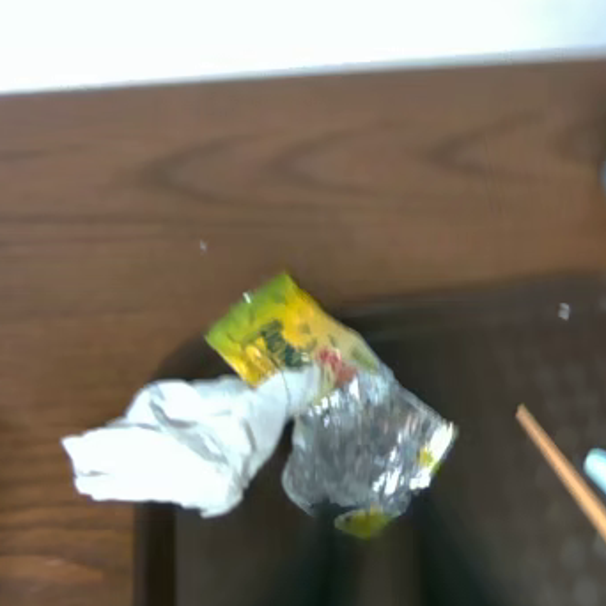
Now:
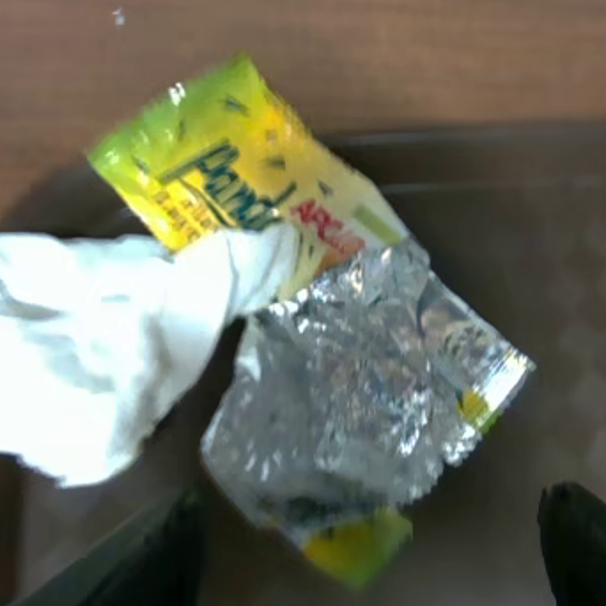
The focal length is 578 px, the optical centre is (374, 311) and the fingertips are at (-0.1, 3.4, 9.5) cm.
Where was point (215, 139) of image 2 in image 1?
[270, 319]
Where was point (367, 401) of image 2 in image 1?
[366, 461]
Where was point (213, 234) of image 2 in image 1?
[273, 375]
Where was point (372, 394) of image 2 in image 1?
[369, 457]
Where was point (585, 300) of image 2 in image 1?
[494, 393]
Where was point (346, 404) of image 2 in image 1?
[355, 464]
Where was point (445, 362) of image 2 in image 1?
[408, 436]
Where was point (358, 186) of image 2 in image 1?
[353, 338]
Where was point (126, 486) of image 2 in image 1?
[232, 519]
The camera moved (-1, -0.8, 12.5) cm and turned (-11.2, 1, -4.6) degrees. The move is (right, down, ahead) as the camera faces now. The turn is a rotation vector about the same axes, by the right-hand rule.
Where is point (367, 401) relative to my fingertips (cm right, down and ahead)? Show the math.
In image 1: (366, 461)
Lens distortion: small
Corrected for the turn = (366, 461) rotated by (11.2, -1, 4.6) degrees = (349, 343)
Shift in y = 343 - 401 = -58 px
Pixels from centre = 343 - 311 = 32 px
Depth = (focal length · move down - pixels from centre · move ahead) / shift = (578 · (-0.8) - 32 · 12.5) / (-58) = (-462.4 - 400) / (-58) = -862.4 / (-58) = 14.9 cm
Right of the camera = (x - centre x) · depth / focal length = (367 - 374) · 14.9 / 578 = -0.2 cm
Down from the camera = (y - centre y) · depth / focal length = (401 - 311) · 14.9 / 578 = 2.3 cm
Offset = (right, down, depth) - fingertips = (-0.2, 2.3, 14.9) - (-0.1, 3.4, 9.5) = (-0.1, -1.1, 5.4) cm
Would closing now pinch that exact spot? no
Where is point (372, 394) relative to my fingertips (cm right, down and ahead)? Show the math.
In image 1: (369, 457)
Lens distortion: small
Corrected for the turn = (369, 457) rotated by (11.2, -1, 4.6) degrees = (352, 340)
Shift in y = 340 - 394 = -54 px
Pixels from centre = 340 - 311 = 29 px
Depth = (focal length · move down - pixels from centre · move ahead) / shift = (578 · (-0.8) - 29 · 12.5) / (-54) = (-462.4 - 362.5) / (-54) = -824.9 / (-54) = 15.3 cm
Right of the camera = (x - centre x) · depth / focal length = (372 - 374) · 15.3 / 578 = -0.1 cm
Down from the camera = (y - centre y) · depth / focal length = (394 - 311) · 15.3 / 578 = 2.2 cm
Offset = (right, down, depth) - fingertips = (-0.1, 2.2, 15.3) - (-0.1, 3.4, 9.5) = (0.0, -1.2, 5.8) cm
Would closing now pinch that exact spot? no
